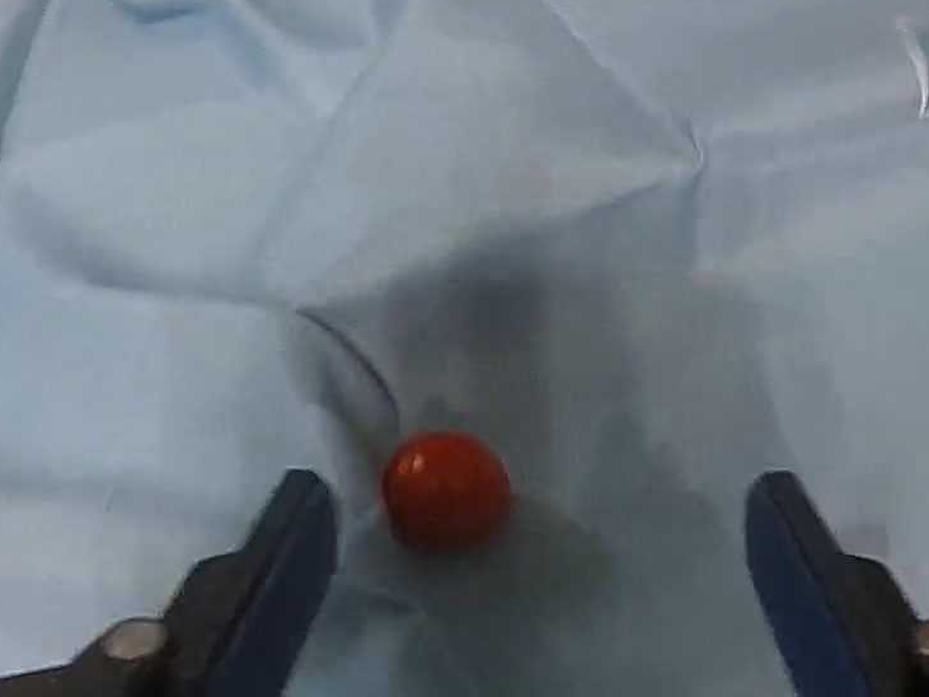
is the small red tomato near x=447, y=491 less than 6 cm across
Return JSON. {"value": true}
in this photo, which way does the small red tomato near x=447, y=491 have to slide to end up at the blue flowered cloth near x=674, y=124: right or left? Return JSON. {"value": "right"}
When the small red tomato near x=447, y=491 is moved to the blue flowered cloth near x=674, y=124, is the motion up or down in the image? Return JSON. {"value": "up"}
